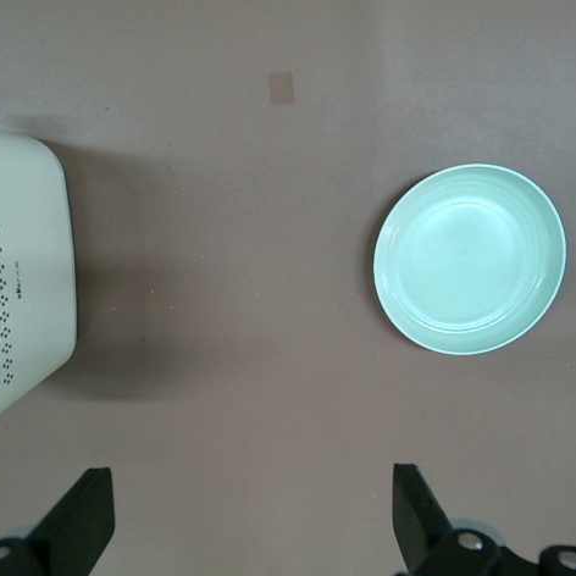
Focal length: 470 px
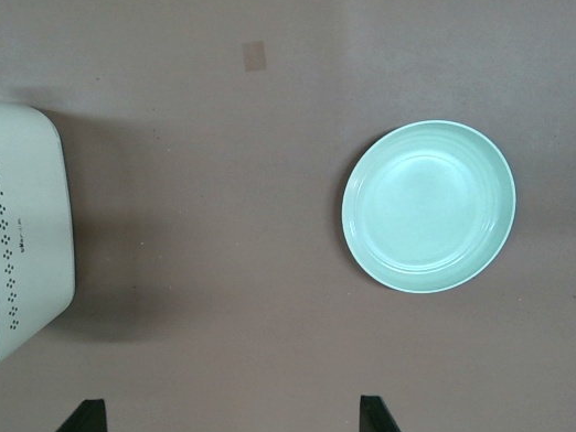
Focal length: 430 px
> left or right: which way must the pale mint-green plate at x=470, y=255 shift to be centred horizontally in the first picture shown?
Left
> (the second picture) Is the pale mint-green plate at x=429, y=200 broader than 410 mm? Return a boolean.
False
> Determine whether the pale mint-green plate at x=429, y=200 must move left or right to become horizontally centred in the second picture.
Left
